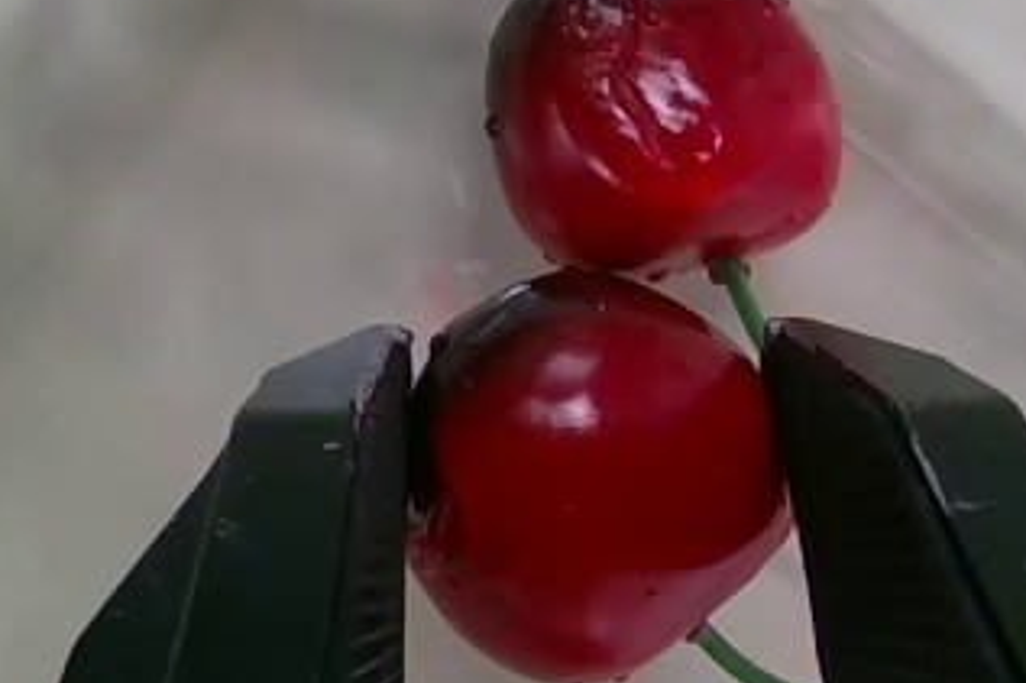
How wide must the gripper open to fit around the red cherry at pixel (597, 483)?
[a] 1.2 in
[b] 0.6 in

a

